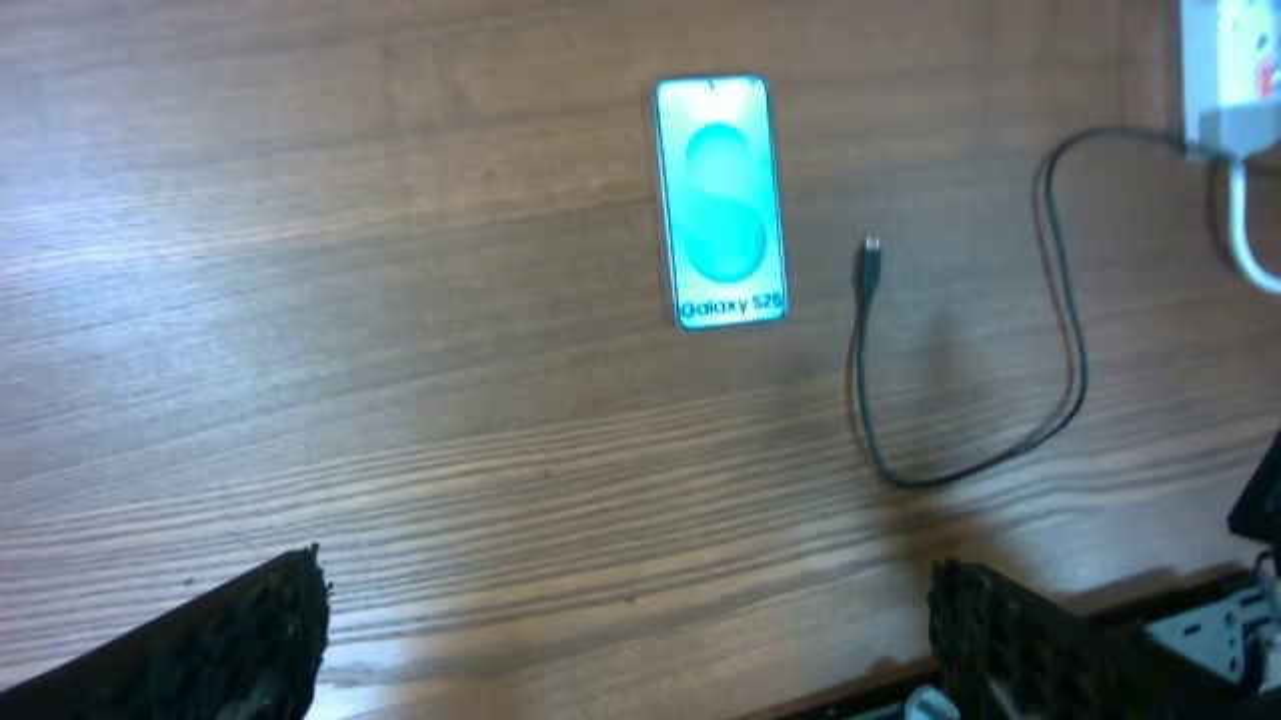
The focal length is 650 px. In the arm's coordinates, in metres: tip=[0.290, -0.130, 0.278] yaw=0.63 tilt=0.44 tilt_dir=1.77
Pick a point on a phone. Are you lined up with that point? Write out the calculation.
Phone: pixel (717, 177)
Spot straight below the gripper: (545, 388)
Offset right in the image: about 0.101 m
Offset up in the image: about 0.127 m
Image right, in the arm's axes = (cos(yaw), sin(yaw)) = (cos(0.63), sin(0.63)) = (0.808, 0.589)
Image up, in the arm's axes = (-sin(yaw), cos(yaw)) = (-0.589, 0.808)
Move = offset right * image right + offset up * image up = 0.101 * (0.808, 0.589) + 0.127 * (-0.589, 0.808) = (0.007, 0.162) m
Target = tip + move = (0.290, -0.130) + (0.007, 0.162) = (0.297, 0.032) m
Distance to move = sqrt(0.007^2 + 0.162^2) = 0.162 m
Lined up (within 0.02 m)? 0.162 >= 0.02, so no
